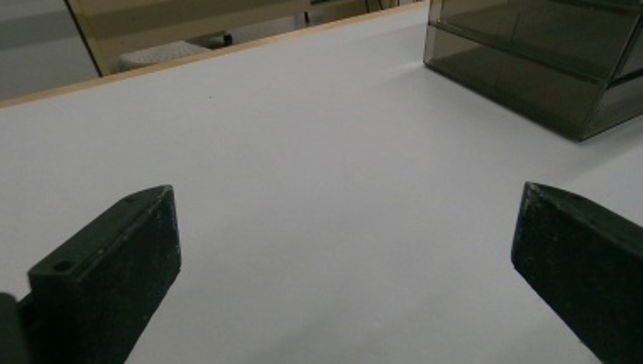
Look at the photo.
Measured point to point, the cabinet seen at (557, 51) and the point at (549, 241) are 17 cm apart.
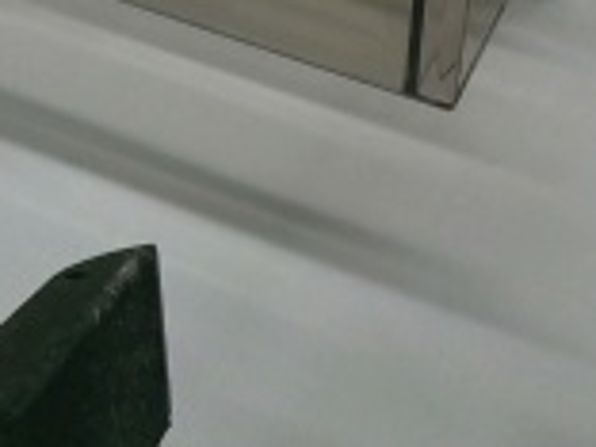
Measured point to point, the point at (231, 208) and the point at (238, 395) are 4 cm apart.
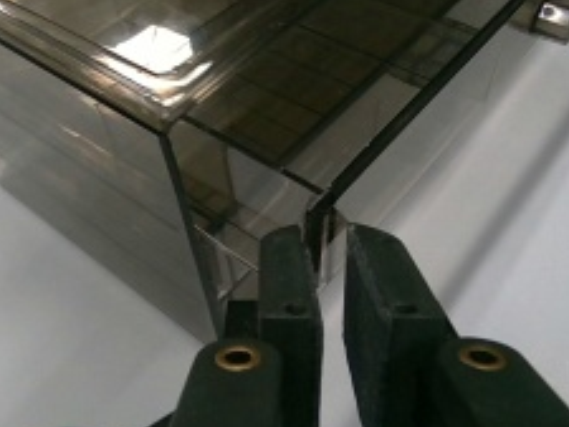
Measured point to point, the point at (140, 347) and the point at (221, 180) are 11 cm apart.
